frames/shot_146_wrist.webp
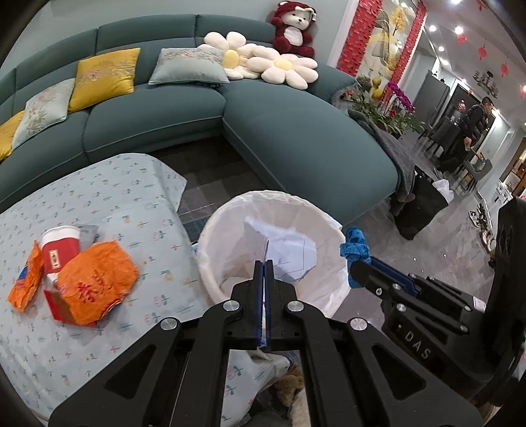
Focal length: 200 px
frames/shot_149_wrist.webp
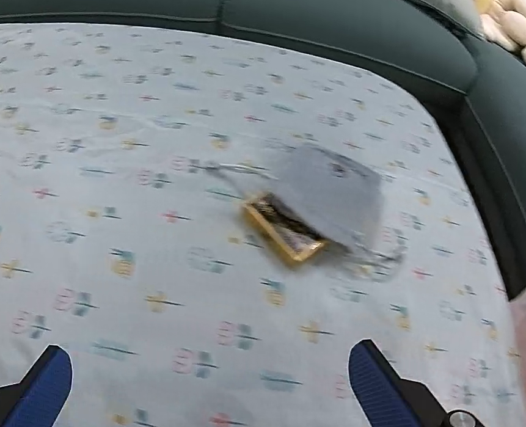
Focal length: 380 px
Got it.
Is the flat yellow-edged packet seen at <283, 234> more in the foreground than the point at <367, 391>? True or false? false
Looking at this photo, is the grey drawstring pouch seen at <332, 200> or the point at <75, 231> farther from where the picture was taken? grey drawstring pouch seen at <332, 200>
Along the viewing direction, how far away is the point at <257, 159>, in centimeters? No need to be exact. 31
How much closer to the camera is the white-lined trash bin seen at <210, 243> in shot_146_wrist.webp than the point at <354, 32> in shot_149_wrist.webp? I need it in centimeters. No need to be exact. 51
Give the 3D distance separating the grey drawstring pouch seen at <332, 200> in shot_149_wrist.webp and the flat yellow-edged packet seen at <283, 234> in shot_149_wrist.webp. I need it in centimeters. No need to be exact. 5
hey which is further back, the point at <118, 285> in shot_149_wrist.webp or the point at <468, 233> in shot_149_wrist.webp point at <468, 233> in shot_149_wrist.webp
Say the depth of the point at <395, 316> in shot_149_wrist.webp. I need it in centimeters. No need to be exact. 25
